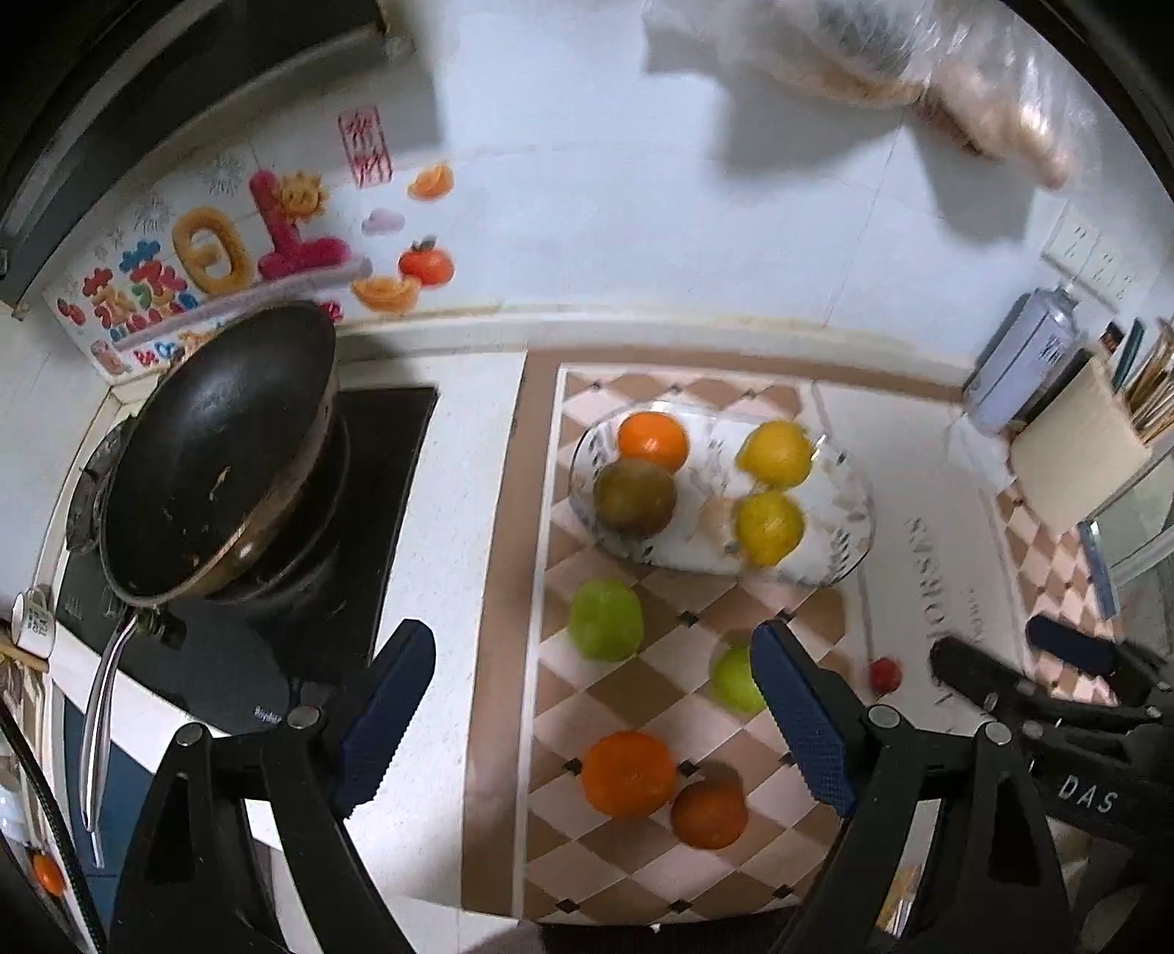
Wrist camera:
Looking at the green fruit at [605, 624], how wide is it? 5.1 centimetres.
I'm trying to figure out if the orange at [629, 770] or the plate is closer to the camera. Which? The orange.
